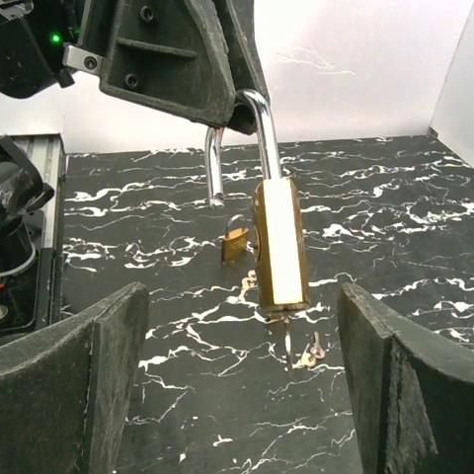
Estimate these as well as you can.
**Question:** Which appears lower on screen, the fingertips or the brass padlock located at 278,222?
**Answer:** the fingertips

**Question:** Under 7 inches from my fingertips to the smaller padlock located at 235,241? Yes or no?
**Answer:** no

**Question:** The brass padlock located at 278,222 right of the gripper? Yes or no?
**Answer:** yes

